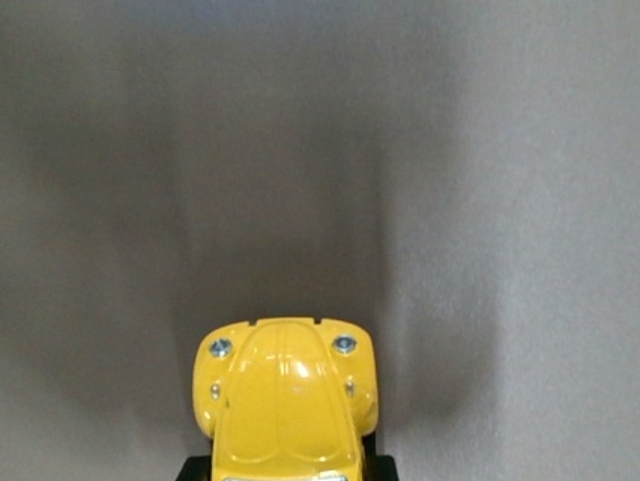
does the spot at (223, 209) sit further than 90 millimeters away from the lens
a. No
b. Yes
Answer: b
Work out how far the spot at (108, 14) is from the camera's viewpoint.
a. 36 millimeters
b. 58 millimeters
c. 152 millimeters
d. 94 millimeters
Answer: c
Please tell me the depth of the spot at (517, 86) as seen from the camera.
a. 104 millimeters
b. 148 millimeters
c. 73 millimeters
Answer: b
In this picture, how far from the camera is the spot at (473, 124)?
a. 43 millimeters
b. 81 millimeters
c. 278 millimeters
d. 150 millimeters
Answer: d
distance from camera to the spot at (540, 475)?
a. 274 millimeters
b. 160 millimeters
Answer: b
